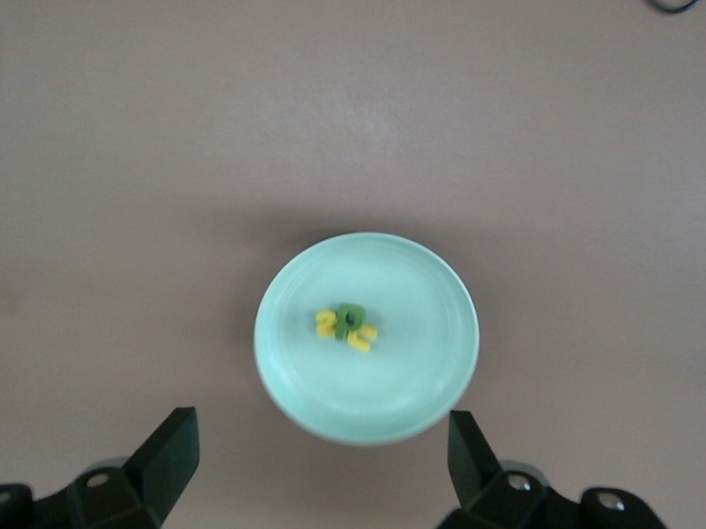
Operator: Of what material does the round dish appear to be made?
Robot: The round dish appears to be made of smooth plastic.
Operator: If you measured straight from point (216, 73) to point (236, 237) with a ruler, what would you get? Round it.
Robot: 14 centimetres.
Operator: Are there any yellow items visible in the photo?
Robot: Yes, there are.
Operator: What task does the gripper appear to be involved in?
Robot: Apparently handling small letter-like pieces on a dish
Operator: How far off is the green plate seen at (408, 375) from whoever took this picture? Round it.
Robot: 41 centimetres.
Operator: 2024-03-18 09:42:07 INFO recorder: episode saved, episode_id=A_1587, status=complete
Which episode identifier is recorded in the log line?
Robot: The recorded episode identifier is A_1587.
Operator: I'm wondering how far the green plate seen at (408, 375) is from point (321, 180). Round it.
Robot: 20 centimetres.
